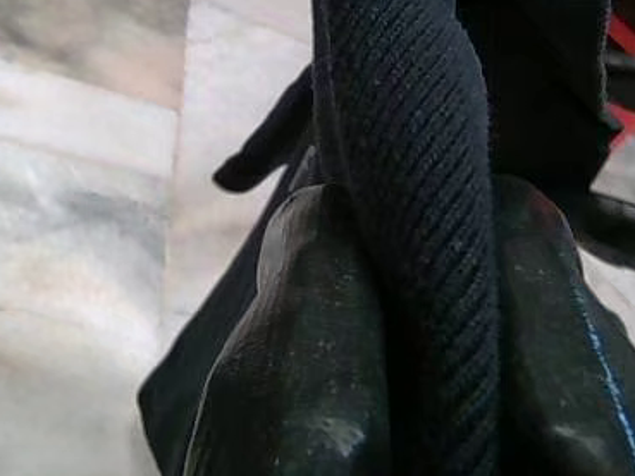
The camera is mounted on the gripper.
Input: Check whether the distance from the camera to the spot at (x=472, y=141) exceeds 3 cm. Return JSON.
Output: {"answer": true}
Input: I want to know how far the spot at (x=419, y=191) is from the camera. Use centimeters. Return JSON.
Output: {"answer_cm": 6.2}
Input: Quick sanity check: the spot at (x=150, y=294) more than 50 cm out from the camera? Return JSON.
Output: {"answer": true}
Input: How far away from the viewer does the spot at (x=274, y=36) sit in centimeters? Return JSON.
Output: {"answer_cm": 112.5}
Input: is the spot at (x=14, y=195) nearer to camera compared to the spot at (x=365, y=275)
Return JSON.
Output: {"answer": false}
